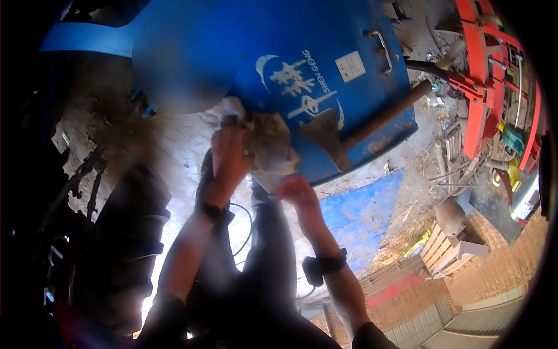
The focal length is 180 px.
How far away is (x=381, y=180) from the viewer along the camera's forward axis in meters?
1.39

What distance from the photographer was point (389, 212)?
1826mm

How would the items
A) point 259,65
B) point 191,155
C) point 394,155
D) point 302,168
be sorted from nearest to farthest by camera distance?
point 259,65
point 302,168
point 191,155
point 394,155

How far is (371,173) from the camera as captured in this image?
1301 mm

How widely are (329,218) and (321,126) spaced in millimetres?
1288

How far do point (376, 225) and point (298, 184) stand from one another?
2073mm

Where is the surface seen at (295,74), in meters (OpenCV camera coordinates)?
(0.028, -0.196, 0.308)

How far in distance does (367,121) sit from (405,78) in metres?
0.17

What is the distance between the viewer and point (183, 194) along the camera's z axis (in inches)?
45.58

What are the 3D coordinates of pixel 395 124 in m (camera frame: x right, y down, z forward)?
(0.316, -0.140, 0.409)

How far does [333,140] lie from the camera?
38.5 cm

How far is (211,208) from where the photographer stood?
13.02 inches

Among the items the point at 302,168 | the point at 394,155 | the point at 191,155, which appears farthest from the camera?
the point at 394,155

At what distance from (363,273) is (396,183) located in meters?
3.19

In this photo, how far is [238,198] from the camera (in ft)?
3.86

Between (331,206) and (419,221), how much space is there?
2.36m

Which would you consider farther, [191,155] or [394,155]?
[394,155]

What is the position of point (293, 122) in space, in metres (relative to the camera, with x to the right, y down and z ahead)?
(0.027, -0.117, 0.382)

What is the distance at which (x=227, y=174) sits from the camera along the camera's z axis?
1.179ft

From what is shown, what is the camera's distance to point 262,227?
69.9 cm

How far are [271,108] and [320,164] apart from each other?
19.6cm

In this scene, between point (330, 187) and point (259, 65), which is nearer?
point (259, 65)
